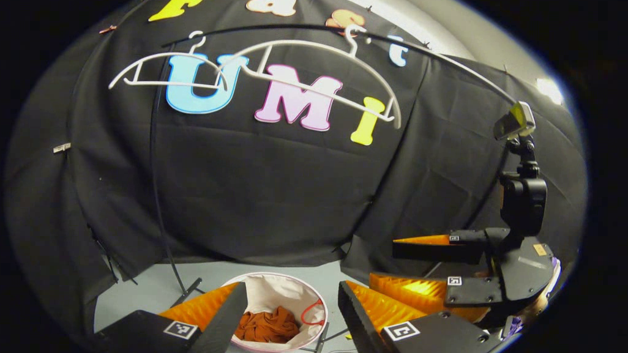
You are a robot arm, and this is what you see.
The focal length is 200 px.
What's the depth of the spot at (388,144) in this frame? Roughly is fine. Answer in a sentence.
In this image, the depth of the spot at (388,144) is roughly 104 centimeters.
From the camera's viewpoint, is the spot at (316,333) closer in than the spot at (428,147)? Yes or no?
yes
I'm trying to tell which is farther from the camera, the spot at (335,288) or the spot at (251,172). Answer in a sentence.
Between the spot at (335,288) and the spot at (251,172), the one lying at greater depth is the spot at (335,288).
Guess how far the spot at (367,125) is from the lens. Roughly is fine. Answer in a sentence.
The z-distance from the camera to the spot at (367,125) is 94 centimeters.
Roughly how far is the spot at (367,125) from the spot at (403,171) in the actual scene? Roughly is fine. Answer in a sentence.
The spot at (367,125) and the spot at (403,171) sit about 39 centimeters from each other.
